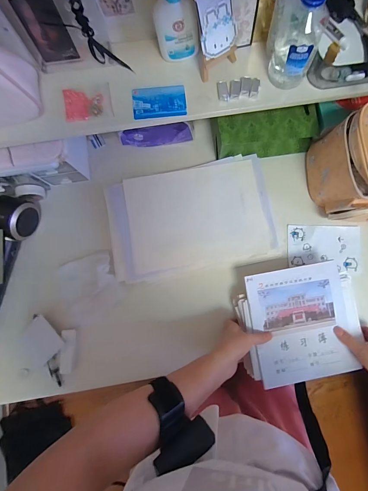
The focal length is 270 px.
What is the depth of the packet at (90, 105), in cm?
44.1
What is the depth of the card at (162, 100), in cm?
44.6
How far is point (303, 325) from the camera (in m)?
0.474
